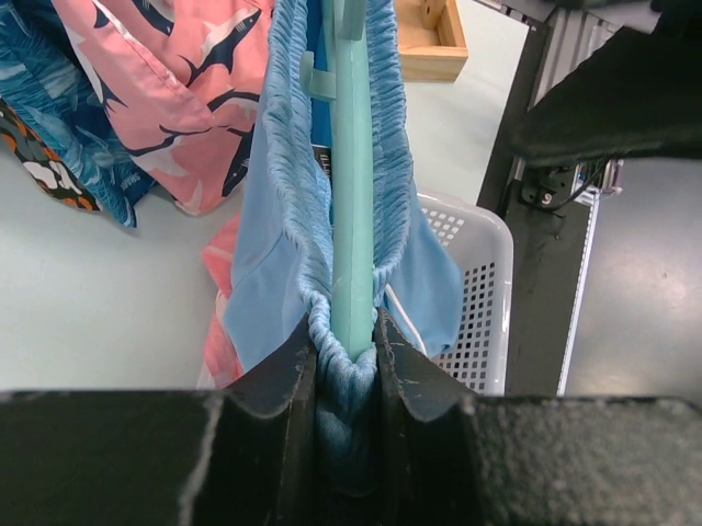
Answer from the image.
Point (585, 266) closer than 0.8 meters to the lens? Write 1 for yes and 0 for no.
1
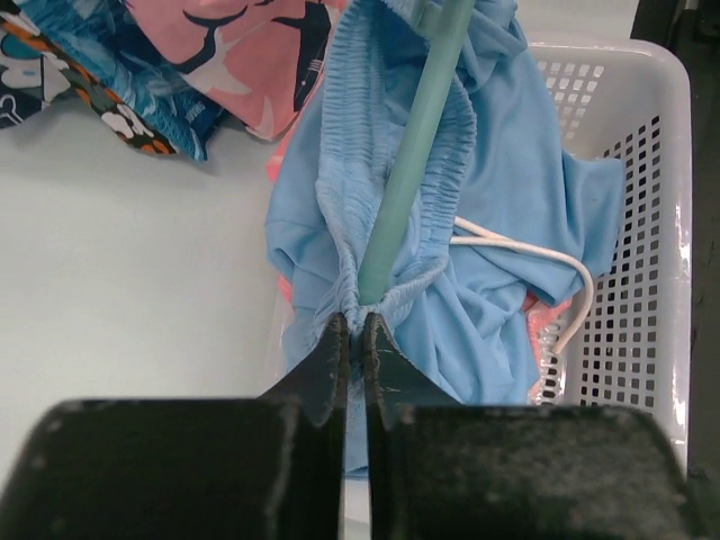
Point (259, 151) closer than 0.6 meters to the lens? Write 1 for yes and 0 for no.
1
